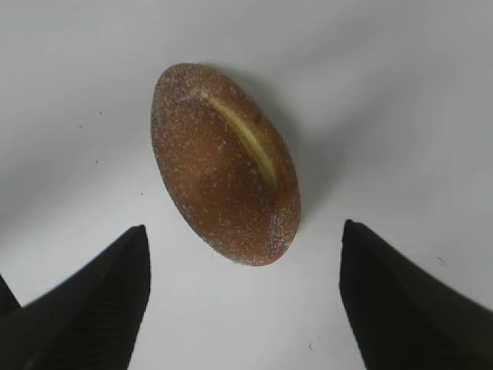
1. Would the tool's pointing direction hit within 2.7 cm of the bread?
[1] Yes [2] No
[1] Yes
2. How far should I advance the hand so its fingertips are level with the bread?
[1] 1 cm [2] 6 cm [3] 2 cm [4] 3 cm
[2] 6 cm
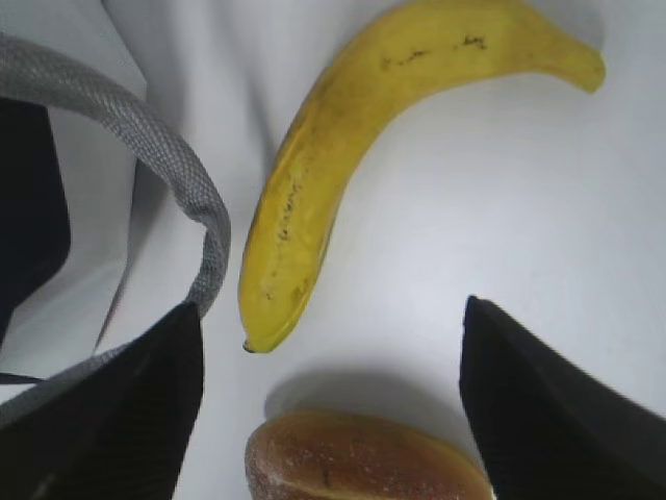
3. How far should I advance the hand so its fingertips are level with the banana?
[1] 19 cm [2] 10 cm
[2] 10 cm
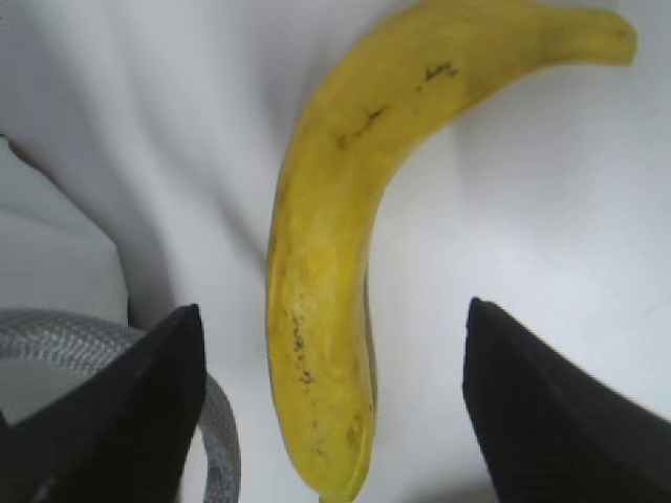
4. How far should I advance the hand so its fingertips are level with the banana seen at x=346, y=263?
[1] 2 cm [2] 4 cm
[2] 4 cm
